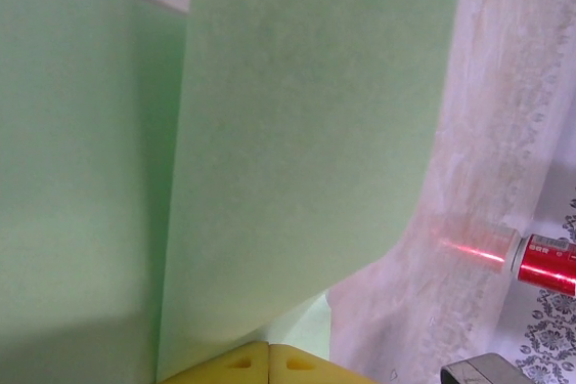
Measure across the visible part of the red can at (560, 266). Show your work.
Actual size ≈ 6.3 cm
Opposite edges: (553, 290), (568, 241)
Size in pixels = sqrt((568 - 553)^2 + (290 - 241)^2) = 51 px
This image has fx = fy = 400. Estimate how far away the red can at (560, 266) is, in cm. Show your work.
Distance from the camera = focal length * actual size / size in pixels = 400 * 6.3 / 51 = 49.4 cm
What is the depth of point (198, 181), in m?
0.064
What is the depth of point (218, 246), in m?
0.069
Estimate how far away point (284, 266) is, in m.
0.078
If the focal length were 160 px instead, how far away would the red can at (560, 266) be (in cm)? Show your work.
Distance from the camera = focal length * actual size / size in pixels = 160 * 6.3 / 51 = 19.8 cm
